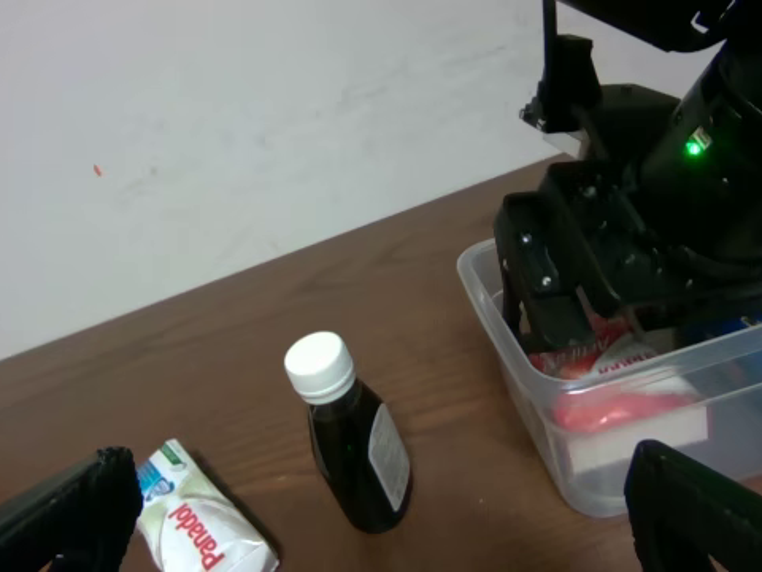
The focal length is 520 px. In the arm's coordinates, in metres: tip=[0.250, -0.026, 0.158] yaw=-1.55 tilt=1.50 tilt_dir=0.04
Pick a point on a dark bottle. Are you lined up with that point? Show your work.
Dark bottle: pixel (357, 445)
Where the gripper would land if it went straight down: below the picture
Offset right in the picture ≈ -0.038 m
Offset up in the picture ≈ 0.113 m
Picture right, in the arm's axes = (cos(yaw), sin(yaw)) = (cos(-1.55), sin(-1.55)) = (0.021, -1.000)
Picture up, in the arm's axes = (-sin(yaw), cos(yaw)) = (1.000, 0.021)
Move = offset right * picture right + offset up * picture up = -0.038 * (0.021, -1.000) + 0.113 * (1.000, 0.021) = (0.112, 0.040) m
Target = tip + move = (0.250, -0.026) + (0.112, 0.040) = (0.362, 0.014) m
Length of the move = sqrt(0.112^2 + 0.040^2) = 0.119 m
Lined up (within 0.02 m)? 0.119 >= 0.02, so no
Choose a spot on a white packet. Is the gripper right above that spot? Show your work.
White packet: pixel (199, 533)
Where the gripper would land if it went straight down: below the picture
Offset right in the picture ≈ -0.138 m
Offset up in the picture ≈ 0.106 m
Picture right, in the arm's axes = (cos(yaw), sin(yaw)) = (cos(-1.55), sin(-1.55)) = (0.021, -1.000)
Picture up, in the arm's axes = (-sin(yaw), cos(yaw)) = (1.000, 0.021)
Move = offset right * picture right + offset up * picture up = -0.138 * (0.021, -1.000) + 0.106 * (1.000, 0.021) = (0.103, 0.140) m
Target = tip + move = (0.250, -0.026) + (0.103, 0.140) = (0.353, 0.114) m
Length of the move = sqrt(0.103^2 + 0.140^2) = 0.174 m
Lined up (within 0.02 m)? 0.174 >= 0.02, so no
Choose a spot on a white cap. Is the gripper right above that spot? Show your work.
White cap: pixel (319, 359)
Where the gripper would land if it went straight down: below the picture
Offset right in the picture ≈ -0.041 m
Offset up in the picture ≈ 0.123 m
Picture right, in the arm's axes = (cos(yaw), sin(yaw)) = (cos(-1.55), sin(-1.55)) = (0.021, -1.000)
Picture up, in the arm's axes = (-sin(yaw), cos(yaw)) = (1.000, 0.021)
Move = offset right * picture right + offset up * picture up = -0.041 * (0.021, -1.000) + 0.123 * (1.000, 0.021) = (0.122, 0.044) m
Target = tip + move = (0.250, -0.026) + (0.122, 0.044) = (0.372, 0.018) m
Length of the move = sqrt(0.122^2 + 0.044^2) = 0.130 m
Lined up (within 0.02 m)? 0.130 >= 0.02, so no
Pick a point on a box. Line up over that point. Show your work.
Box: pixel (753, 445)
Where the gripper would land if it went straight down: below the picture
Offset right in the picture ≈ 0.137 m
Offset up in the picture ≈ 0.095 m
Picture right, in the arm's axes = (cos(yaw), sin(yaw)) = (cos(-1.55), sin(-1.55)) = (0.021, -1.000)
Picture up, in the arm's axes = (-sin(yaw), cos(yaw)) = (1.000, 0.021)
Move = offset right * picture right + offset up * picture up = 0.137 * (0.021, -1.000) + 0.095 * (1.000, 0.021) = (0.098, -0.135) m
Target = tip + move = (0.250, -0.026) + (0.098, -0.135) = (0.348, -0.161) m
Length of the move = sqrt(0.098^2 + (-0.135)^2) = 0.167 m
Lined up before moving (within 0.02 m)? 0.167 >= 0.02, so no
